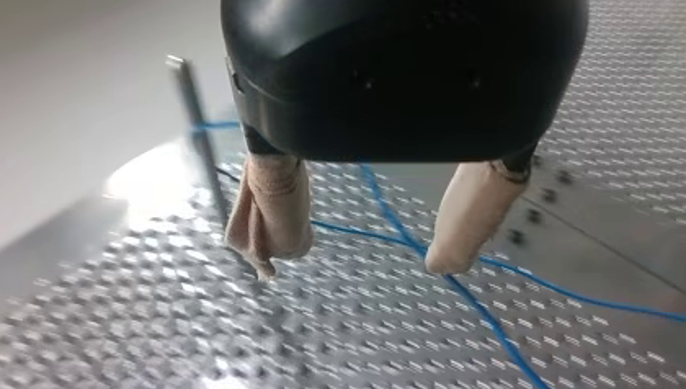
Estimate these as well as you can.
Seen from the camera, the thin post near (196, 138) lies at a depth of 31.1 cm.
The estimated depth of the surface at (2, 203) from the camera is 40.0 cm.
Taking the surface at (577, 299) as the reference, the surface at (552, 193) is farther away by 6.8 cm.
The depth gap between the surface at (322, 363) and the farther surface at (169, 149) is 11.9 cm.
